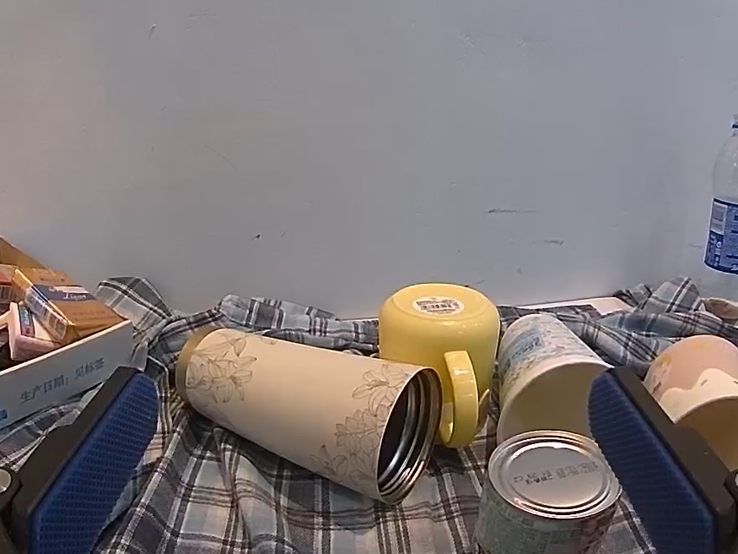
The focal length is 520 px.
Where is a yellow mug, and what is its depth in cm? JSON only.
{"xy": [439, 326], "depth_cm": 32.7}
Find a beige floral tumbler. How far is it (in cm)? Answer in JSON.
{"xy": [358, 421], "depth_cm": 25.8}
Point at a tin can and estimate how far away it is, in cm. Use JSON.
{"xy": [551, 493], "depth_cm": 19.6}
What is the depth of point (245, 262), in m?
0.509
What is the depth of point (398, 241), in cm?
53.9
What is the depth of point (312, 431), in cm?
27.0
